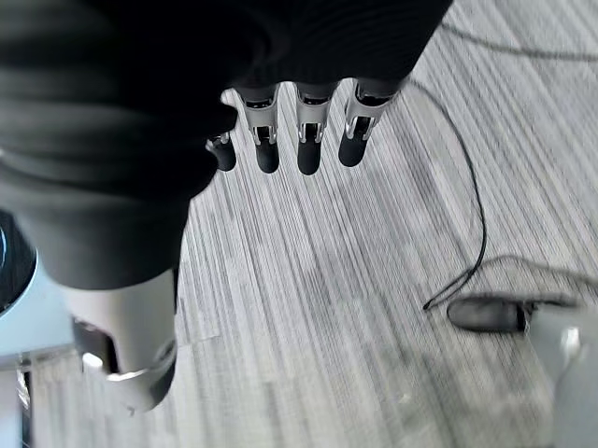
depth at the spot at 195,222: 83.3 centimetres
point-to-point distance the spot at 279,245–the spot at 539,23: 67.0 centimetres
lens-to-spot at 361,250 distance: 64.7 centimetres
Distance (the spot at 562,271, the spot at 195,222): 81.0 centimetres
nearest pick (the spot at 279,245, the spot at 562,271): The spot at 562,271
